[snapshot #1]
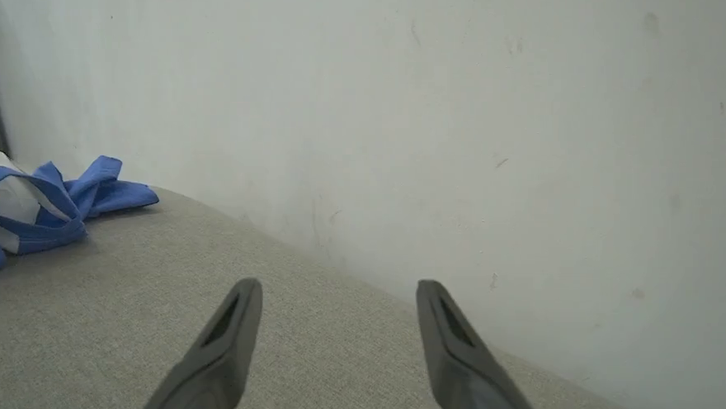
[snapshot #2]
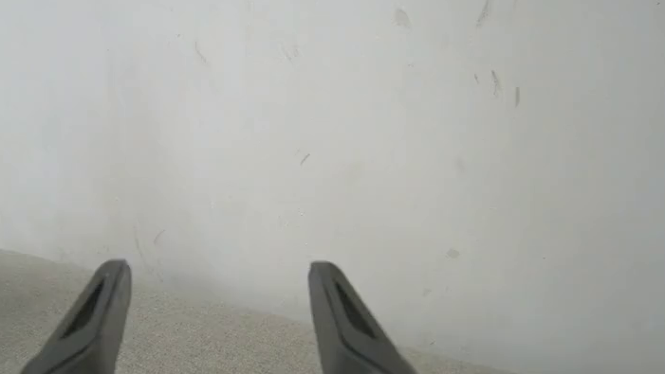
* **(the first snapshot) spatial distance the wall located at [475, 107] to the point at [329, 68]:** 186 mm.
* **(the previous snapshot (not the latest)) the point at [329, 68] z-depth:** 498 mm.
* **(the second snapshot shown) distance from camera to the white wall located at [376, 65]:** 440 mm.
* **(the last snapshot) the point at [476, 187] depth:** 451 mm.
